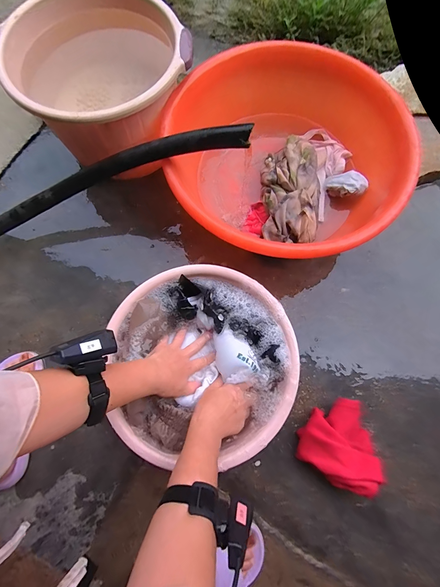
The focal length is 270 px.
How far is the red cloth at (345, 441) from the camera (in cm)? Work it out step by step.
Edge pixels: (340, 397), (340, 488)
Actual size: about 17.9 cm
Size in pixels = 488 - 397 = 91 px
Distance from the camera = focal length * actual size / size in pixels = 270 * 17.9 / 91 = 53.1 cm
